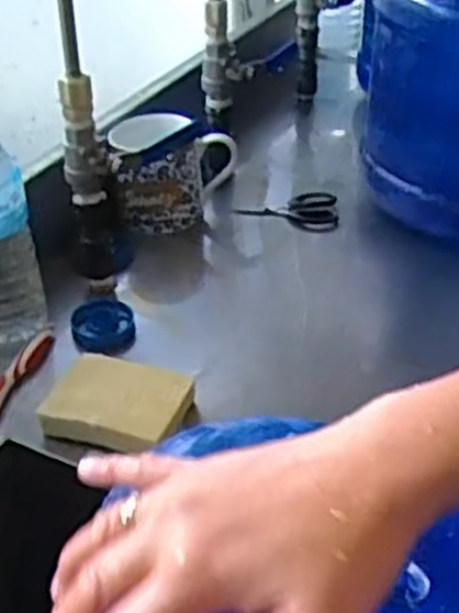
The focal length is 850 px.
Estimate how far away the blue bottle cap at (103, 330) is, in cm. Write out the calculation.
Opposite edges: (70, 326), (136, 326)
Actual size across the view ≈ 5.9 cm
Size in the image = 136 - 70 = 66 px
Depth = focal length · actual size / size in the image = 850 · 5.9 / 66 = 76.0 cm
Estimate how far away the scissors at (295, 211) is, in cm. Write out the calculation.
Opposite edges: (232, 211), (336, 202)
Actual size across the view ≈ 11.1 cm
Size in the image = √((336 - 232)² + (211 - 202)²) = 104 px
Depth = focal length · actual size / size in the image = 850 · 11.1 / 104 = 90.7 cm
